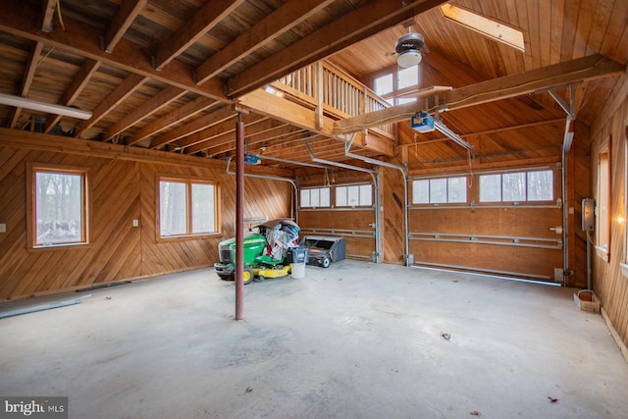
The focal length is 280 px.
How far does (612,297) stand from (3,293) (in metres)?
8.62

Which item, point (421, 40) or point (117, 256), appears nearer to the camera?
point (421, 40)

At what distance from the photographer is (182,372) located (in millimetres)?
2471

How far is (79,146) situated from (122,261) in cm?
236

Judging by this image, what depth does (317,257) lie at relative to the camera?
282 inches

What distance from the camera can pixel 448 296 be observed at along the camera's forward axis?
4.58 m

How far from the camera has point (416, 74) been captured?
7156 millimetres

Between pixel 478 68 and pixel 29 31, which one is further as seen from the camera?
pixel 478 68

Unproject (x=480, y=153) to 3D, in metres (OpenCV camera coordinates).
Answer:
(3.62, -1.22, 6.11)

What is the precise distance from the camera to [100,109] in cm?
393

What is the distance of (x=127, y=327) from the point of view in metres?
3.47

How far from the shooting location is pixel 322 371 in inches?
96.3

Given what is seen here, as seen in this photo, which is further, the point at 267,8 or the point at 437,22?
the point at 437,22

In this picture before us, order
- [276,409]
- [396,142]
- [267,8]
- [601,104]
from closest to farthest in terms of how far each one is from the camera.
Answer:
[276,409] → [267,8] → [601,104] → [396,142]

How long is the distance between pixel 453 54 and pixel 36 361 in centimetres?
817

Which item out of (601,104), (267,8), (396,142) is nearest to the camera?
(267,8)

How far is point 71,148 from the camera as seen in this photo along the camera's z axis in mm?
5199

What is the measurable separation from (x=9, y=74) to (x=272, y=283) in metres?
4.63

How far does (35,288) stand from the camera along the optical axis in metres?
4.83

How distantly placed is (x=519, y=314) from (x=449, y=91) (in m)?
3.12

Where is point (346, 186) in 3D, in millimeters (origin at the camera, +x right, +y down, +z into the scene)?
(1007, -691, 8602)

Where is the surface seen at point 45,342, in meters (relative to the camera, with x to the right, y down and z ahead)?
(-2.92, 1.45, 3.05)

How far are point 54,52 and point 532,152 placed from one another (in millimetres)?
7385
